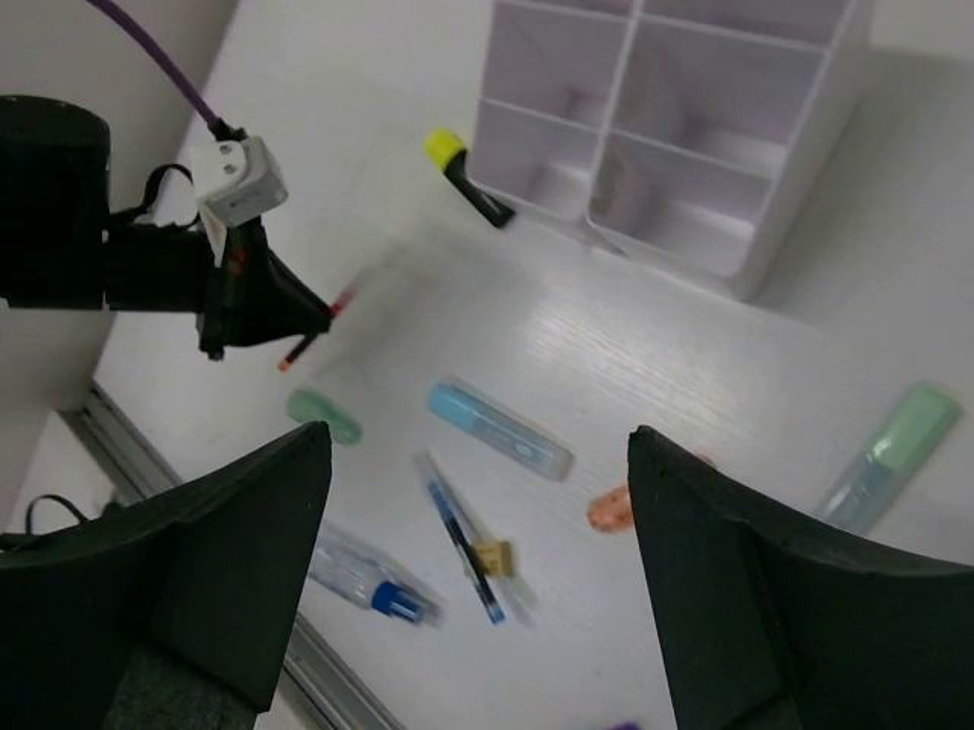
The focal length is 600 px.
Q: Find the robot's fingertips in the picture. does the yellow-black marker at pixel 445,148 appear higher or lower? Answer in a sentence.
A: The yellow-black marker at pixel 445,148 is higher in the picture.
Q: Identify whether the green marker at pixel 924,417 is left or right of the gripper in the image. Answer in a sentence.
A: To center on the green marker at pixel 924,417, the arm must translate right.
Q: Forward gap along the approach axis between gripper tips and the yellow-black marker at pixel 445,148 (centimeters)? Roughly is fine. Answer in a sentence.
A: The remaining forward travel before the fingers are even with the yellow-black marker at pixel 445,148 is 36 cm.
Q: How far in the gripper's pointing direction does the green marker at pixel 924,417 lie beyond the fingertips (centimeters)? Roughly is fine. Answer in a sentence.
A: The green marker at pixel 924,417 lies ahead of the gripper tips, along the gripper axis, by 9 cm.
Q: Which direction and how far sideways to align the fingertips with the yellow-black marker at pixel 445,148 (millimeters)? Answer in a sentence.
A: The horizontal offset in the image from the tool tip to the yellow-black marker at pixel 445,148 is 41 mm left.
